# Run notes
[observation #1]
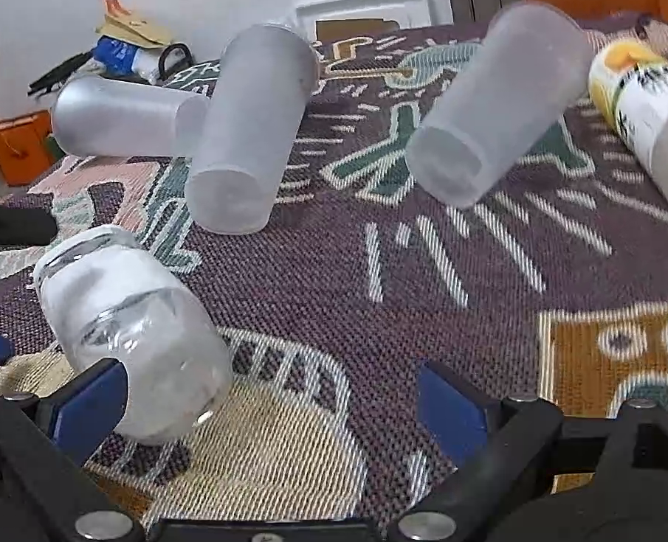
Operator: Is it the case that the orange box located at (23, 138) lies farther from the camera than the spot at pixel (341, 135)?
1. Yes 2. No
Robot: 1
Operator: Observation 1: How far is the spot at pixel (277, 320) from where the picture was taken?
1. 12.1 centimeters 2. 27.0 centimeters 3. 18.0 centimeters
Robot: 2
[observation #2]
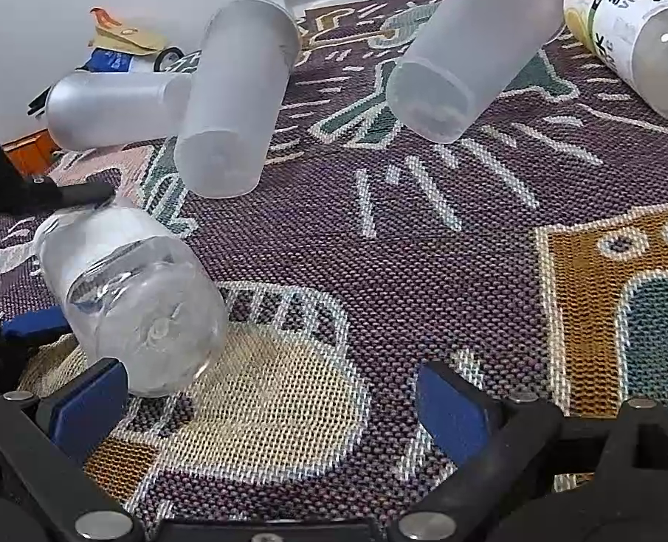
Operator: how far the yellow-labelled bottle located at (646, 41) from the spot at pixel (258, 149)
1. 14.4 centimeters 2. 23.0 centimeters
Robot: 2
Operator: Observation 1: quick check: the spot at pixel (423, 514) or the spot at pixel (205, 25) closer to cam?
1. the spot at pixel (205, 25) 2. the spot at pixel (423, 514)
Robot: 2
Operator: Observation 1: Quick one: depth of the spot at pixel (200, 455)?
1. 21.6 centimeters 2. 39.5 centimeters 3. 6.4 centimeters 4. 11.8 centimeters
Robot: 1
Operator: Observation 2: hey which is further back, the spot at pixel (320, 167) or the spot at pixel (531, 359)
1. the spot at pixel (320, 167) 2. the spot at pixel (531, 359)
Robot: 1
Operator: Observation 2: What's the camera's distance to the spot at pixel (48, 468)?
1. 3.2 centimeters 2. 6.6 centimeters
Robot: 2
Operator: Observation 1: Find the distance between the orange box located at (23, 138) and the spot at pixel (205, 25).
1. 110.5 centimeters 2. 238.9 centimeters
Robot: 1
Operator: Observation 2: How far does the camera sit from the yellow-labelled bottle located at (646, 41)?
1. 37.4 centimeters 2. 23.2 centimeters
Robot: 2
